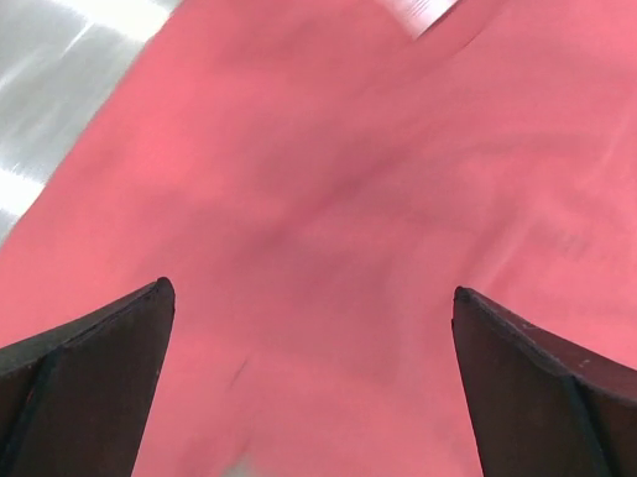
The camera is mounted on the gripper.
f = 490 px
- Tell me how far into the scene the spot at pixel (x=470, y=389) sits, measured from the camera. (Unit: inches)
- About 5.1 inches from the camera.
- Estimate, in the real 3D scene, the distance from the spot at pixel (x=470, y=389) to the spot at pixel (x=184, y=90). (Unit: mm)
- approx 215 millimeters
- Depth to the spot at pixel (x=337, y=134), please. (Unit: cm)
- I'd estimate 28.8 centimeters.
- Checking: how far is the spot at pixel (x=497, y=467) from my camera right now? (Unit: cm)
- 10.7 centimeters or so.
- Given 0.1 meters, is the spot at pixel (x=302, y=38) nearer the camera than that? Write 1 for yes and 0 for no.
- 0
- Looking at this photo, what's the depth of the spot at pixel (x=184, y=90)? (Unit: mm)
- The depth is 265 millimeters.
